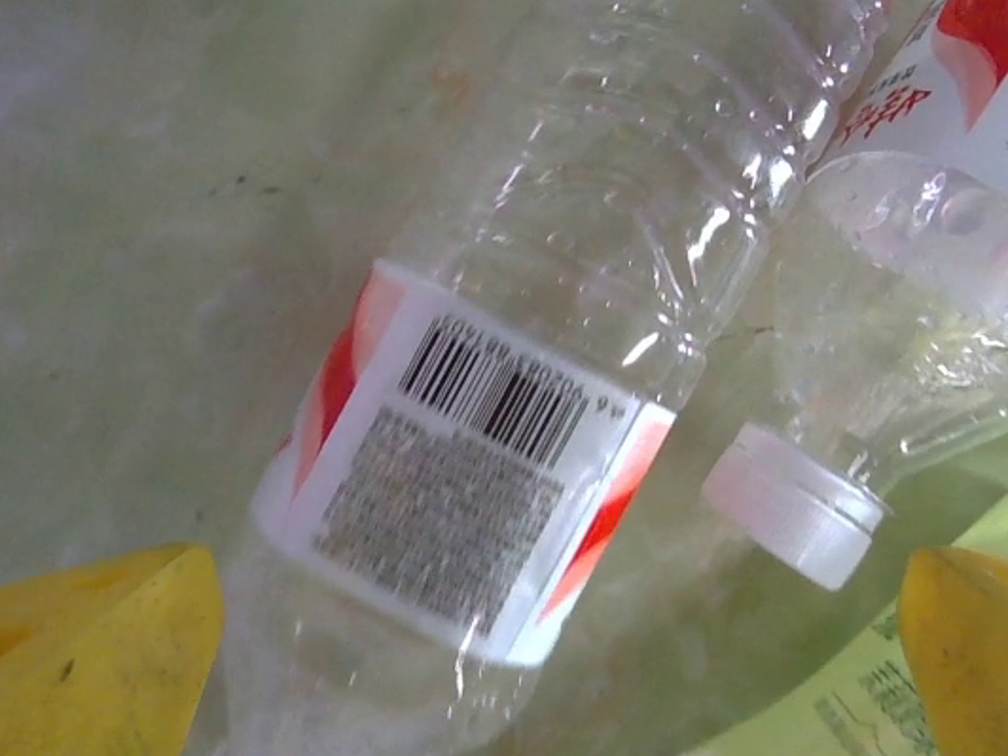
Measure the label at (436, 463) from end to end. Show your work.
Actual size ≈ 5.5 cm
Opposite edges: (309, 395), (602, 551)
Size in pixels = sqrt((602 - 309)^2 + (551 - 395)^2) = 332 px
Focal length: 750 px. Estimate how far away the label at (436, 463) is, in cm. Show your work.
Distance from the camera = focal length * actual size / size in pixels = 750 * 5.5 / 332 = 12.4 cm
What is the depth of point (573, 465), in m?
0.12
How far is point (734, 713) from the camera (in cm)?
17.9
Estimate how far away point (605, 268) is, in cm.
12.3
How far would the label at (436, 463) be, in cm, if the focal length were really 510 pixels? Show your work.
Distance from the camera = focal length * actual size / size in pixels = 510 * 5.5 / 332 = 8.4 cm
